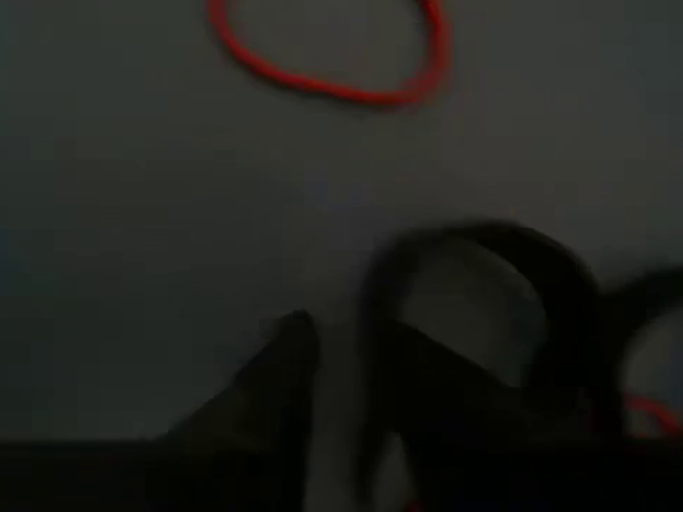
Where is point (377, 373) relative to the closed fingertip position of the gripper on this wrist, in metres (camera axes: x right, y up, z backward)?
(0.007, -0.009, -0.003)

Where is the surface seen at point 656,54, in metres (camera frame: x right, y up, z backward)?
(0.071, 0.045, -0.109)

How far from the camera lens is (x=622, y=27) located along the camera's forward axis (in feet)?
0.346

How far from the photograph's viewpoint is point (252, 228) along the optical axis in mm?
98

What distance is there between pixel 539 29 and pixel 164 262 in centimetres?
9.5

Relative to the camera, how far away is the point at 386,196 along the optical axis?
0.103 meters

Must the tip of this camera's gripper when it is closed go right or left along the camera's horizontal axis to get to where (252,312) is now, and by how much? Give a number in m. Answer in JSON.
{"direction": "left", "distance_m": 0.022}

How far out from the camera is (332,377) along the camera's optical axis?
0.363 feet

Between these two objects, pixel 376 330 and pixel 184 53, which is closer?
pixel 184 53

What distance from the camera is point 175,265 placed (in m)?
0.096

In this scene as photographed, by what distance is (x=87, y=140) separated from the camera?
87mm

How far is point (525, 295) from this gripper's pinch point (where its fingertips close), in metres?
0.043

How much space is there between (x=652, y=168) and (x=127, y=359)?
13.1cm

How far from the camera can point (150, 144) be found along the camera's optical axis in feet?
0.294

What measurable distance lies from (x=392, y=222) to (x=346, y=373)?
38 mm

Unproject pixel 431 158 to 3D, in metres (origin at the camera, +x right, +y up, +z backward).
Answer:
(0.020, 0.021, -0.103)

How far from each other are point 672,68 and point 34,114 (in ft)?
0.451

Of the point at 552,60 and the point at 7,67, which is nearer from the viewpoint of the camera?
the point at 7,67

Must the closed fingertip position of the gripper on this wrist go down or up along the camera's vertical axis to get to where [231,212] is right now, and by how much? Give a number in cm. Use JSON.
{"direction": "up", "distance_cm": 2.9}

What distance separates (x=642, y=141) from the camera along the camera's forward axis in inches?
4.45

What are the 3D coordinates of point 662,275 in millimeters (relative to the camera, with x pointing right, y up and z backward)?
(80, -5, -121)

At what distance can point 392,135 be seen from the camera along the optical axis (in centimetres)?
10.0

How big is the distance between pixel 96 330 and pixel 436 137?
0.279 ft

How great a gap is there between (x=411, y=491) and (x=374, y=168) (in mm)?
82
